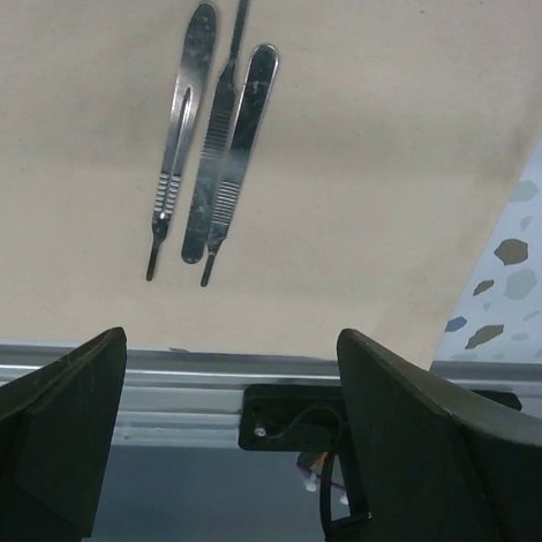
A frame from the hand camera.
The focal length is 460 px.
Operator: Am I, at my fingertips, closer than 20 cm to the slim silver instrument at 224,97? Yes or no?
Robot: yes
